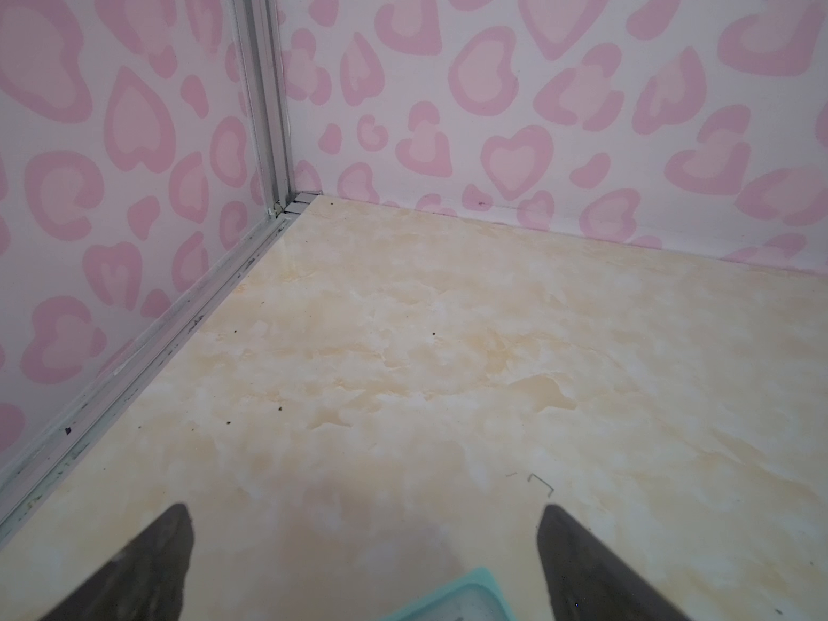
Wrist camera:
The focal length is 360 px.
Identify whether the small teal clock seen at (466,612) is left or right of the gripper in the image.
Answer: Right!
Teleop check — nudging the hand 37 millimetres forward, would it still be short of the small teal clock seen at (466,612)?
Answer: no
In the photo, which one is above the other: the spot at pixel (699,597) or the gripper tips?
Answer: The gripper tips
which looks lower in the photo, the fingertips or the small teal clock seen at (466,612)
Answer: The small teal clock seen at (466,612)
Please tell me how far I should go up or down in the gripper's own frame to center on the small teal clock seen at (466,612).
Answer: Down: 71 millimetres
